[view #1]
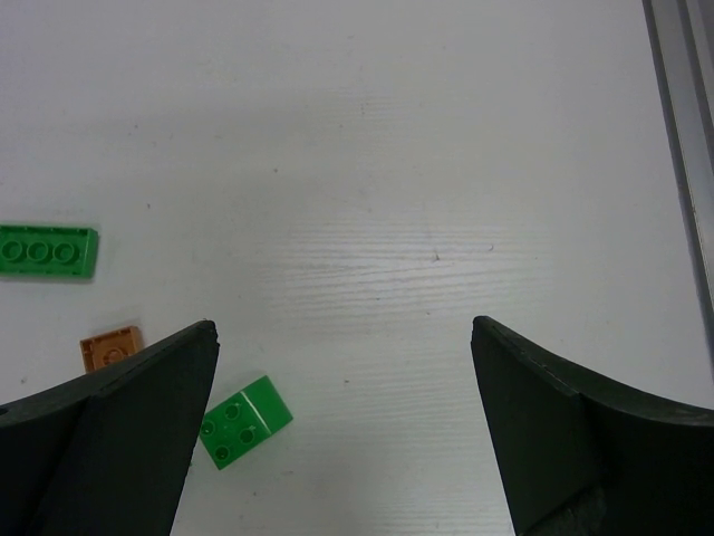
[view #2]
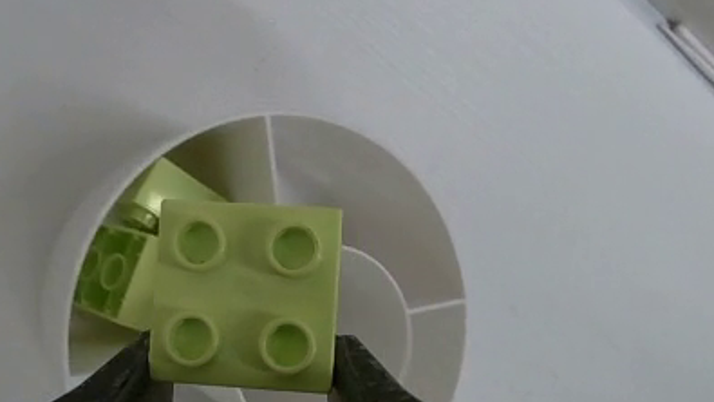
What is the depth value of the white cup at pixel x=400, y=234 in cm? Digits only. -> 26.0
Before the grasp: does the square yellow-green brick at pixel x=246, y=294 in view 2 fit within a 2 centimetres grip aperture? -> no
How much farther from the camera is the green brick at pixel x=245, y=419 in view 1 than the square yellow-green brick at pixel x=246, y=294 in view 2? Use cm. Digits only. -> 12.0
